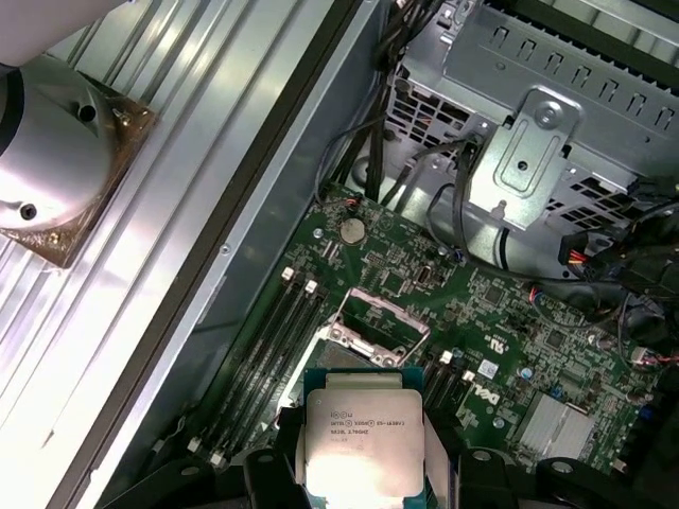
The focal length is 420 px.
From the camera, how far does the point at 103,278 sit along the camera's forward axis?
0.35 metres

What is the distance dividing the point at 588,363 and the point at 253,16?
402 millimetres

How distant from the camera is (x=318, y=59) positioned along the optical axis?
0.643ft

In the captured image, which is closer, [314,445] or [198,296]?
[314,445]

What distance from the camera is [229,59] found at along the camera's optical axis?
1.194ft

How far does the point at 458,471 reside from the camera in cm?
10.0

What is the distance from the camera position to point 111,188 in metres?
0.36

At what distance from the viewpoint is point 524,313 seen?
1.083 feet

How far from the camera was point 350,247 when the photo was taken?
33.8cm

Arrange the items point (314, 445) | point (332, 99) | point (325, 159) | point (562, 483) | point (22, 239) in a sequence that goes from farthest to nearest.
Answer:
point (22, 239)
point (325, 159)
point (332, 99)
point (314, 445)
point (562, 483)

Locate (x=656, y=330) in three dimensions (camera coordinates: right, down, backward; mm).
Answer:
(244, 54, -319)

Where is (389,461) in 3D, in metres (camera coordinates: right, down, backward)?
(0.018, 0.070, -0.145)

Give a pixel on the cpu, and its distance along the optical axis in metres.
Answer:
[361,439], 0.146 metres

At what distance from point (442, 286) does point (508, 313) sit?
0.06 metres

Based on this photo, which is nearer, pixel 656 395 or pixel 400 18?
pixel 400 18

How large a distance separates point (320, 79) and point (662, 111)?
21.8cm

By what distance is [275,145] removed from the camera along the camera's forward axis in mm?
193

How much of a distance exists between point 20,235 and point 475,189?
370 millimetres
